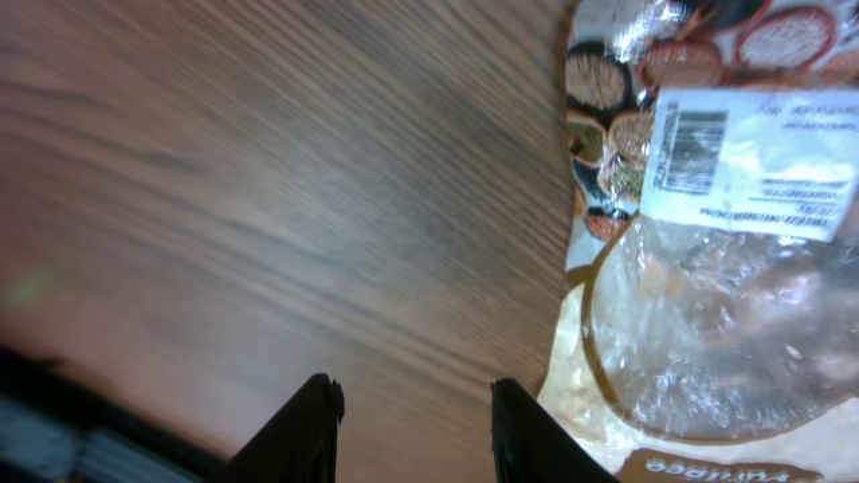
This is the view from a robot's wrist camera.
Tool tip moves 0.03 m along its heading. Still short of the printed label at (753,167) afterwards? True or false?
True

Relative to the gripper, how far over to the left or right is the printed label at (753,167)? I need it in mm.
Right: 88 mm

